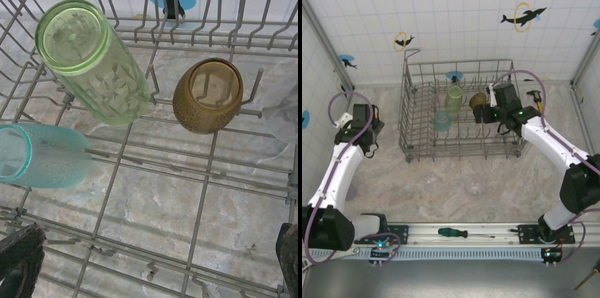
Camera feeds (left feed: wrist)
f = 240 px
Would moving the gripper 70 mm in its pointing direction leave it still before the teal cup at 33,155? yep
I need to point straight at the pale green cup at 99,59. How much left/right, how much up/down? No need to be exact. 47 mm left / 53 mm up
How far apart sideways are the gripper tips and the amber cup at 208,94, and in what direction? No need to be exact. 44 mm right
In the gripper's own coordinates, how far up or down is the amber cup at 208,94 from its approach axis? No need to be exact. 23 mm up
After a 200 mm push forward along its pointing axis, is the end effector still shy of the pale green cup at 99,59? nope
